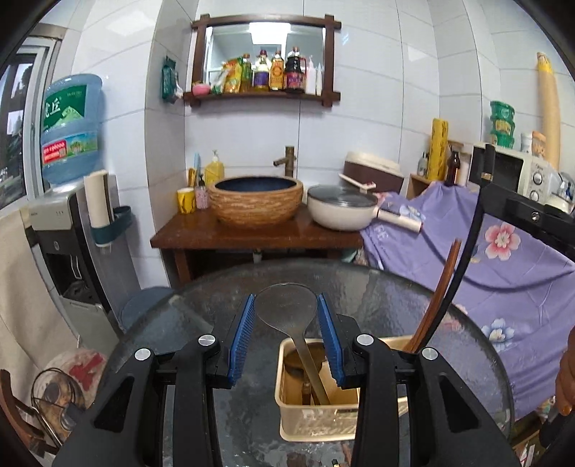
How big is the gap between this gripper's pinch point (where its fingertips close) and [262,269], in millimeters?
450

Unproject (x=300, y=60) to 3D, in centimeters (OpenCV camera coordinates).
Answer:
(6.0, -83.3, 75.7)

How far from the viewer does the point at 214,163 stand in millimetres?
986

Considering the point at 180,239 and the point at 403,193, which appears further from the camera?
the point at 403,193

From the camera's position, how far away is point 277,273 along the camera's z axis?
56.2 centimetres

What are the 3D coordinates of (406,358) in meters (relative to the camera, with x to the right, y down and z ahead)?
(0.045, 0.045, 0.067)

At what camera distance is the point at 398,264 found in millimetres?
725

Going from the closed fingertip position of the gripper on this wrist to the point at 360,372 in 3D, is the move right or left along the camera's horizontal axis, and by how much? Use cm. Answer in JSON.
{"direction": "right", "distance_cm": 2.6}

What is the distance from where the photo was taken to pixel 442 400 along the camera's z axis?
0.04 m

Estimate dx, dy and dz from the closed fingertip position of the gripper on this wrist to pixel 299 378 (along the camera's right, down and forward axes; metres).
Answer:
(0.012, 0.103, 0.060)

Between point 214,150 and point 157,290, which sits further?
point 214,150

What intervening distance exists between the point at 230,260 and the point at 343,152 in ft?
2.63

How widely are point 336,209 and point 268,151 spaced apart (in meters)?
0.53

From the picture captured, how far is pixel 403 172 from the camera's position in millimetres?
1137

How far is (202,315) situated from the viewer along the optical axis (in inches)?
16.13

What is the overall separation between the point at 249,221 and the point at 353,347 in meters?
0.71

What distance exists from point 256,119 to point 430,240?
94.6 cm

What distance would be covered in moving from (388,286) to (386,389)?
526 mm

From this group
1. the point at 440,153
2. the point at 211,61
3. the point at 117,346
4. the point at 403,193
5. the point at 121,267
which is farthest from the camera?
the point at 403,193

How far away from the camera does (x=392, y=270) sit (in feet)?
2.35

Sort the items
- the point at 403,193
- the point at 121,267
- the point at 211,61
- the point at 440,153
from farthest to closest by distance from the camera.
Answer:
the point at 403,193 > the point at 440,153 > the point at 211,61 > the point at 121,267

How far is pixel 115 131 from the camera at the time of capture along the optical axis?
1.842 feet

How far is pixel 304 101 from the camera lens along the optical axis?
0.94 meters

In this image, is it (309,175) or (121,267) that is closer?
(121,267)

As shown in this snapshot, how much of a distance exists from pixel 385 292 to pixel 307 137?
33.56 inches

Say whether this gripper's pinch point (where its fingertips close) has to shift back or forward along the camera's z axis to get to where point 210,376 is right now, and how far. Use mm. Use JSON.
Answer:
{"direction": "back", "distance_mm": 69}

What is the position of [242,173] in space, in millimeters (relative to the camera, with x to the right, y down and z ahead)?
(-228, -350, 1081)
